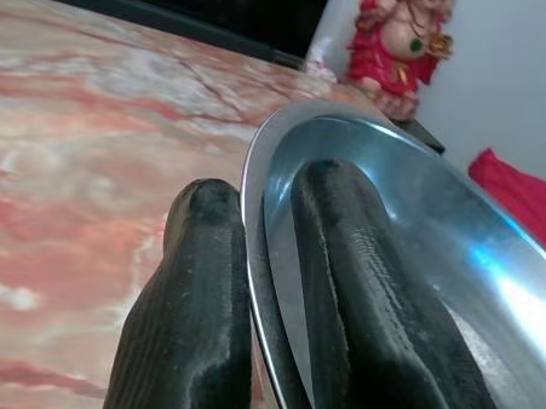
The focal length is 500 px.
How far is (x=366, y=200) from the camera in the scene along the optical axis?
0.280ft

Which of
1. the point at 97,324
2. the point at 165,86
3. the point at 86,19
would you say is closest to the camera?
the point at 97,324

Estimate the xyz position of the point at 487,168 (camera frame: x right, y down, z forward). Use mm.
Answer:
(449, -76, 1054)

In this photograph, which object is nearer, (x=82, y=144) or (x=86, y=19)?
(x=82, y=144)

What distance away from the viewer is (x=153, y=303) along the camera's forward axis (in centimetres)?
6.6

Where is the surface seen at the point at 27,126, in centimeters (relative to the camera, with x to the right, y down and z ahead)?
(-21.5, -6.8, 40.5)

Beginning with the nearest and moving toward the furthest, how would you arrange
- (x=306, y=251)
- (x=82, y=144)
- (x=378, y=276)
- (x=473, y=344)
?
(x=378, y=276) → (x=306, y=251) → (x=473, y=344) → (x=82, y=144)

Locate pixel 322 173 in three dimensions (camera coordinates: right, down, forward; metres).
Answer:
(0.010, -0.006, 0.096)

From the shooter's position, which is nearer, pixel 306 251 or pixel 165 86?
pixel 306 251

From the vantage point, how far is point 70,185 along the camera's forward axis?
0.359 meters

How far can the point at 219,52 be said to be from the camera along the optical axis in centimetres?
83.7

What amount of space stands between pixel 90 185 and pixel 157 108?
0.197 m

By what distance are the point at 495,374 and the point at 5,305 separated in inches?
9.23

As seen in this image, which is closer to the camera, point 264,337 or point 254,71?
point 264,337

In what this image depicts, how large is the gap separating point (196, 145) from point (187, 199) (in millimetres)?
409

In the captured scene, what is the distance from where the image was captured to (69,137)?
1.365 ft

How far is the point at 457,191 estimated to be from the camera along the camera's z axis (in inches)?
8.51

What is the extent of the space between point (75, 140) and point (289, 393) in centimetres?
39.4

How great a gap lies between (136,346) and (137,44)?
72.8 centimetres

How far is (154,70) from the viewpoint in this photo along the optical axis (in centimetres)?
63.9

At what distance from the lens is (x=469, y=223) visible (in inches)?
8.65

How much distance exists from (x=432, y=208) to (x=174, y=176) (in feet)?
0.865

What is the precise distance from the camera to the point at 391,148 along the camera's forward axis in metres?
0.201
